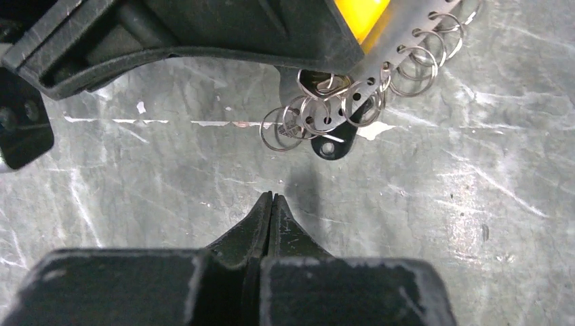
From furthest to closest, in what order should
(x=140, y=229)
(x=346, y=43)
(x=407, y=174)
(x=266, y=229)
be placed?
1. (x=140, y=229)
2. (x=407, y=174)
3. (x=346, y=43)
4. (x=266, y=229)

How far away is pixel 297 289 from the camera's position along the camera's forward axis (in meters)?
0.032

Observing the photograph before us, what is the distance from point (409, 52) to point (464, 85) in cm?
3.1

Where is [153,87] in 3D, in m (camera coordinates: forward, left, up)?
(0.183, 0.084, 0.049)

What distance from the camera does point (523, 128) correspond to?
0.447 feet

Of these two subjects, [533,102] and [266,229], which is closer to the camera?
[266,229]

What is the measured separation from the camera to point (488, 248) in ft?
0.468

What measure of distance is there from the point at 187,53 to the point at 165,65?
8.7 cm

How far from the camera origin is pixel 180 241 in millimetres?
184

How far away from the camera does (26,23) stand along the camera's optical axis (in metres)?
0.087

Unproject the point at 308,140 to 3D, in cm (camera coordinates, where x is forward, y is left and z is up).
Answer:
(16.1, -1.2, 1.3)

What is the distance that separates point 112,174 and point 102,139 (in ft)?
0.079

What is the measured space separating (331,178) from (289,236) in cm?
7.4

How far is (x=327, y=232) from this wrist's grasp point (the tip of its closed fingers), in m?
0.037

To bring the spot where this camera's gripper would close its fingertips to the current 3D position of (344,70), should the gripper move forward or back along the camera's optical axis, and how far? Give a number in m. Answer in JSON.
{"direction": "back", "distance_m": 0.018}

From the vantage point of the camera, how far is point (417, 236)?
0.493ft

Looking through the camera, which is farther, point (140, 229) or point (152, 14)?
point (140, 229)

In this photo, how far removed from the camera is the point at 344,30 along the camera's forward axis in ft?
0.403

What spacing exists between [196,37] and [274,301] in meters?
0.104

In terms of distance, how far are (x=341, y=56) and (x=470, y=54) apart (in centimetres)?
6.6

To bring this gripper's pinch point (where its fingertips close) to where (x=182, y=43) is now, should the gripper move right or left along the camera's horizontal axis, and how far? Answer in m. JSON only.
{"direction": "left", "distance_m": 0.032}

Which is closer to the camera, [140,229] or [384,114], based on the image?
[384,114]

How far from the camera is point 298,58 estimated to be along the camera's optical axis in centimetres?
12.3

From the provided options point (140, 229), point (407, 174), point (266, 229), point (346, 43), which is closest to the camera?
point (266, 229)

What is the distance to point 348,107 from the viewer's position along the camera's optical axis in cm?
15.3

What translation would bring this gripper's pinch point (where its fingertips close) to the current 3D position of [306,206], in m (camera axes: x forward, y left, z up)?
(0.014, -0.017, -0.005)

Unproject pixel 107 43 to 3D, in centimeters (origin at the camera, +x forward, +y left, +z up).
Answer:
(10.0, 6.2, 4.2)
